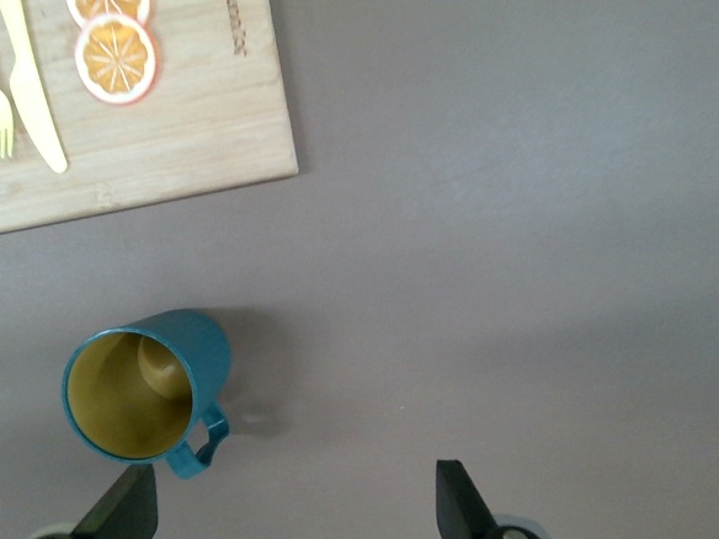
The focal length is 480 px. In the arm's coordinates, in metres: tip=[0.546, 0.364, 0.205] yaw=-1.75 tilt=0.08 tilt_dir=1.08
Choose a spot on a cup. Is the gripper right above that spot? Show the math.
Cup: pixel (143, 380)
Where the gripper would land: (332, 351)
Error right in the image ~ -0.144 m
Error up in the image ~ -0.020 m
Image right, in the arm's axes = (cos(yaw), sin(yaw)) = (cos(-1.75), sin(-1.75)) = (-0.178, -0.984)
Image up, in the arm's axes = (-sin(yaw), cos(yaw)) = (0.984, -0.178)
Move = error right * image right + error up * image up = -0.144 * (-0.178, -0.984) + (-0.020) * (0.984, -0.178) = (0.006, 0.145) m
Target = tip + move = (0.546, 0.364) + (0.006, 0.145) = (0.552, 0.509) m
Distance to move = sqrt(0.006**2 + 0.145**2) = 0.145 m
Lined up (within 0.02 m)? 0.145 >= 0.02, so no
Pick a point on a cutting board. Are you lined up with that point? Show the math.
Cutting board: pixel (208, 129)
Where the gripper would land: (332, 351)
Error right in the image ~ -0.084 m
Error up in the image ~ 0.163 m
Image right, in the arm's axes = (cos(yaw), sin(yaw)) = (cos(-1.75), sin(-1.75)) = (-0.178, -0.984)
Image up, in the arm's axes = (-sin(yaw), cos(yaw)) = (0.984, -0.178)
Move = error right * image right + error up * image up = -0.084 * (-0.178, -0.984) + 0.163 * (0.984, -0.178) = (0.175, 0.054) m
Target = tip + move = (0.546, 0.364) + (0.175, 0.054) = (0.721, 0.418) m
Distance to move = sqrt(0.175**2 + 0.054**2) = 0.183 m
Lined up (within 0.02 m)? 0.183 >= 0.02, so no
